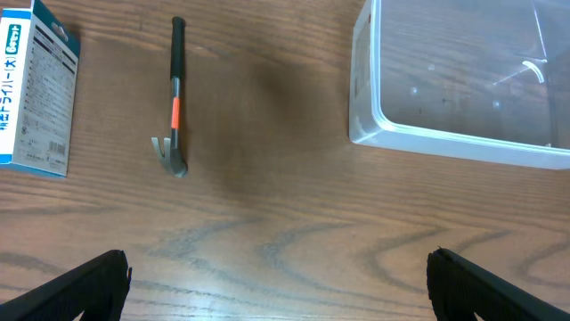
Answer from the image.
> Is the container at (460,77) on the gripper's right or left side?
right
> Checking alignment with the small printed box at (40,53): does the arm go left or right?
left
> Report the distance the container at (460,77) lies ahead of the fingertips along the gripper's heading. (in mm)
325
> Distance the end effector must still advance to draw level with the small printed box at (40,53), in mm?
197
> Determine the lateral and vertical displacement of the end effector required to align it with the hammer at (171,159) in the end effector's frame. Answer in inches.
left: 4.5 and down: 2.1
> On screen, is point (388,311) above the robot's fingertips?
no
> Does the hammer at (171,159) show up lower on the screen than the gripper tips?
no
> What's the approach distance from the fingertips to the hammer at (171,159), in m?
0.188
